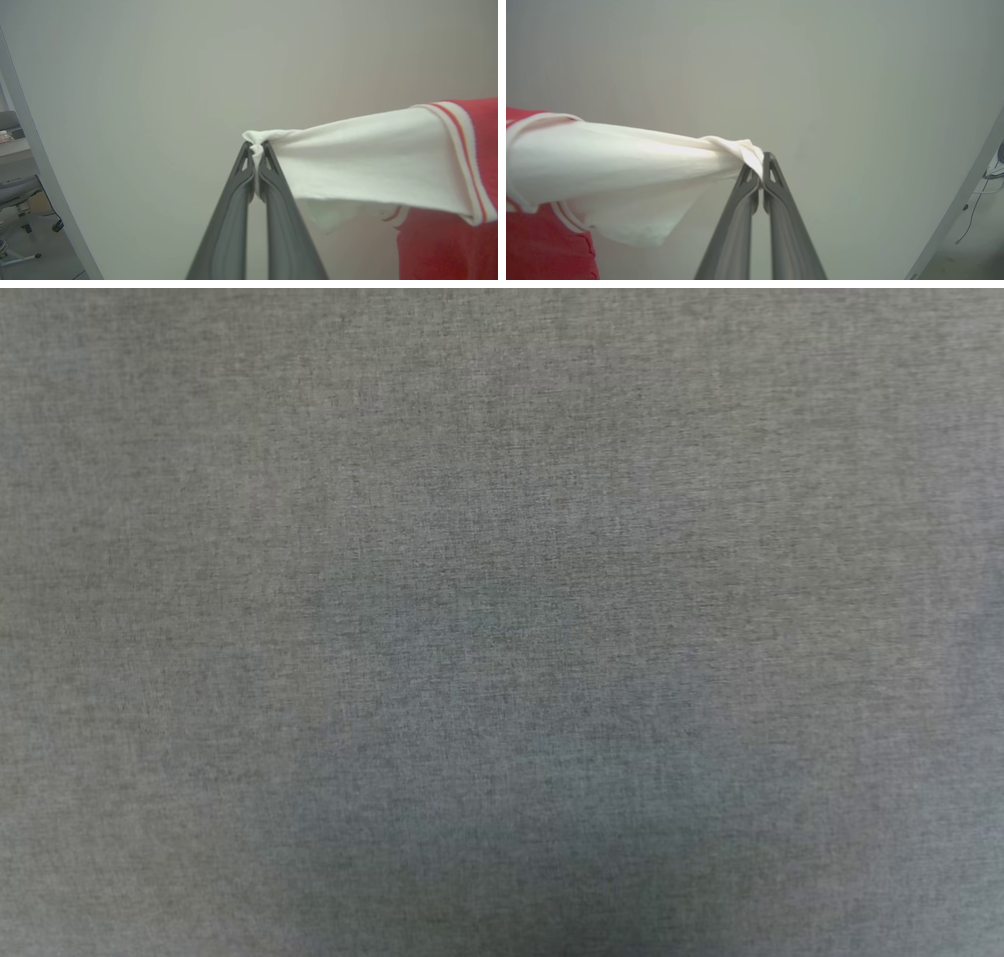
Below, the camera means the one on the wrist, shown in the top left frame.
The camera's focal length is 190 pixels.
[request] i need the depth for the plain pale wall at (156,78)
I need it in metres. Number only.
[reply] 0.265
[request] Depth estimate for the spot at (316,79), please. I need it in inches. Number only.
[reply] 9.9
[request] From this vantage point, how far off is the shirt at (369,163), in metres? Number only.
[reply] 0.112
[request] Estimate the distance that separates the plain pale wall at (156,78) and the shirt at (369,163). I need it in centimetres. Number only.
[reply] 27.0
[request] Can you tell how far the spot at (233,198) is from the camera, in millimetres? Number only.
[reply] 68
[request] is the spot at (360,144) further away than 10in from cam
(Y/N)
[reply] N
